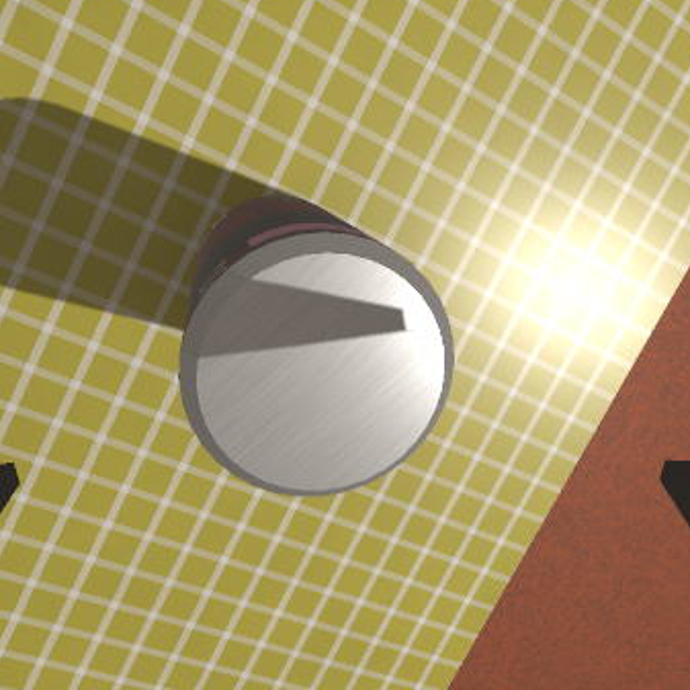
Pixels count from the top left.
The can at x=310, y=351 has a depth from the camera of 14.3 centimeters.
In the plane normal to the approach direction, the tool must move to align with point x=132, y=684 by 10.0 centimeters left and 21.5 centimeters down.
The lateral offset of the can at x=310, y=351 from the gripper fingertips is 0.8 centimeters left.
